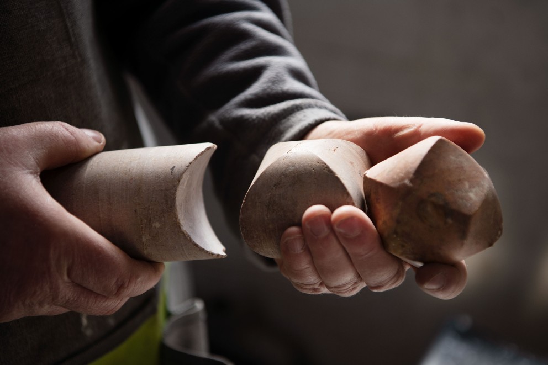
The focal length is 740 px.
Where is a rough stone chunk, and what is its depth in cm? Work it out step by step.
Pixel: (432, 203)
Endpoints: (365, 175), (501, 232)
Size in pixels = √((501 − 365)² + (232 − 175)²) = 147 px
Physical size ≈ 7.3 cm
Distance from the camera = focal length × physical size / size in pixels = 740 × 7.3 / 147 = 36.7 cm
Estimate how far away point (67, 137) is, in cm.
37.7
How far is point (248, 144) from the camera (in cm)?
44.6
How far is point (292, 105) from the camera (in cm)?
43.6
